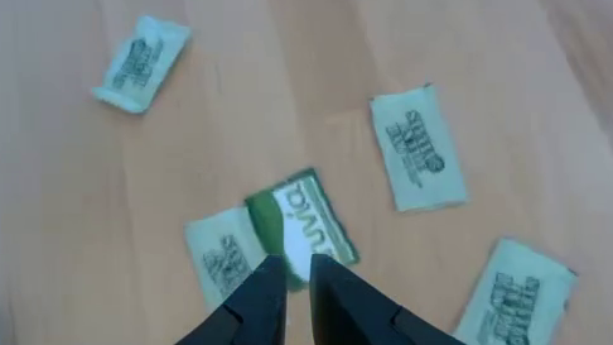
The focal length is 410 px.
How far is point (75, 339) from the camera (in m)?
0.191
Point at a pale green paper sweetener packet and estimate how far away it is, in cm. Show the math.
Location: (426, 181)
Endpoints: (402, 94), (434, 207)
Size in the image = √((434 - 402)² + (207 - 94)²) = 117 px
Real size ≈ 6.0 cm
Distance from the camera = focal length · real size / size in the image = 410 · 6.0 / 117 = 21.0 cm
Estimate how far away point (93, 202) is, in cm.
20.8
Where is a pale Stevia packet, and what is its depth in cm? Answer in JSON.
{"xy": [146, 54], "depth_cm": 22.6}
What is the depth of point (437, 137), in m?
0.199
